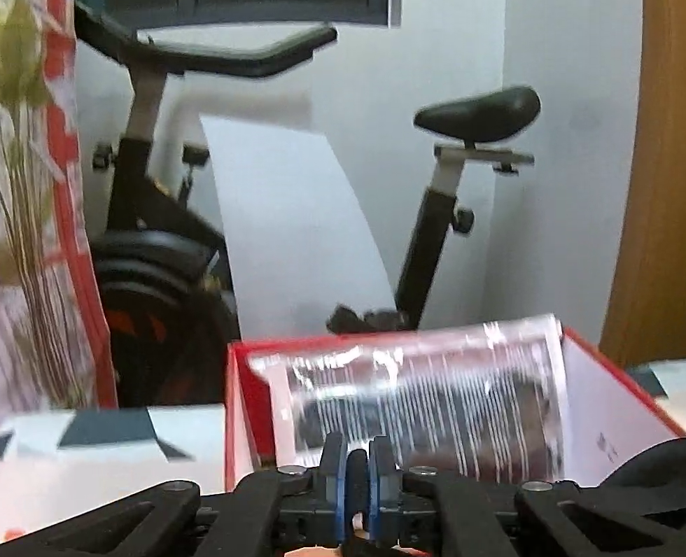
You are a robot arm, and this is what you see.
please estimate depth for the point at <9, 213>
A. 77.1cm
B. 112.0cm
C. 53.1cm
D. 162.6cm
C. 53.1cm

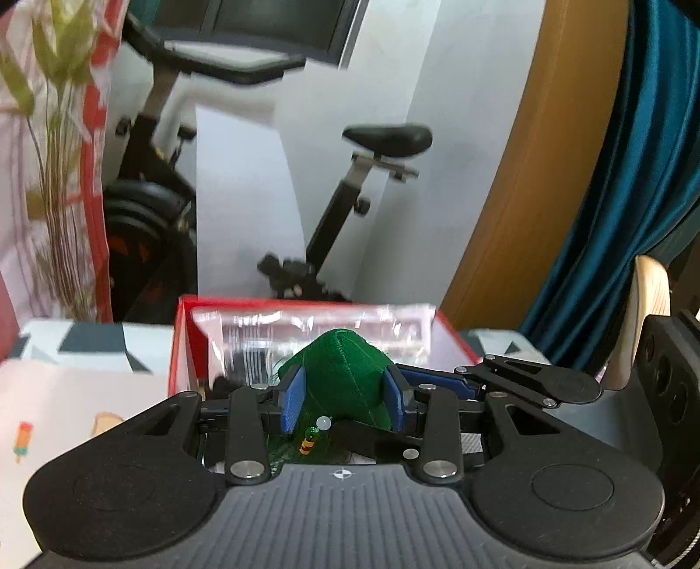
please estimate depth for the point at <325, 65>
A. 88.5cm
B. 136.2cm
A. 88.5cm

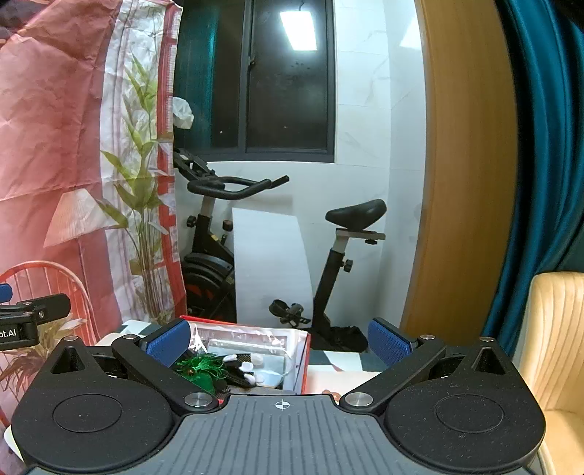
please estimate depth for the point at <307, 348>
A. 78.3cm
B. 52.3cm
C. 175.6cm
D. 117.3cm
B. 52.3cm

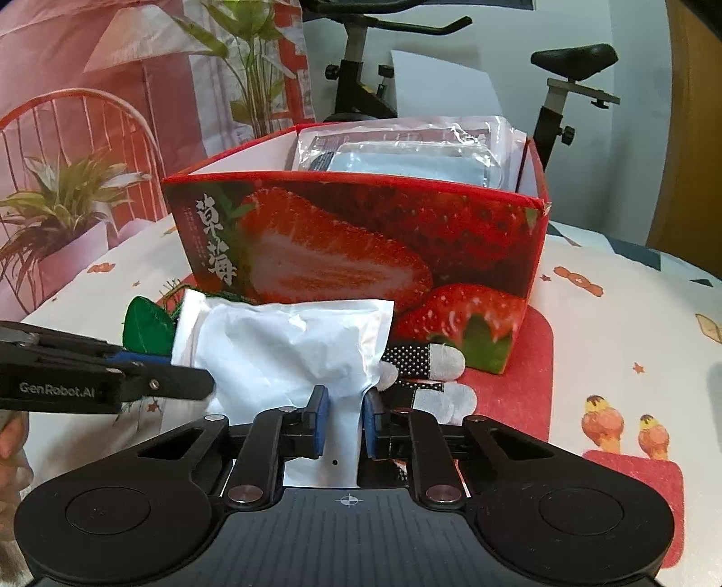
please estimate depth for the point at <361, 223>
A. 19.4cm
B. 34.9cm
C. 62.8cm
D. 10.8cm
A. 19.4cm

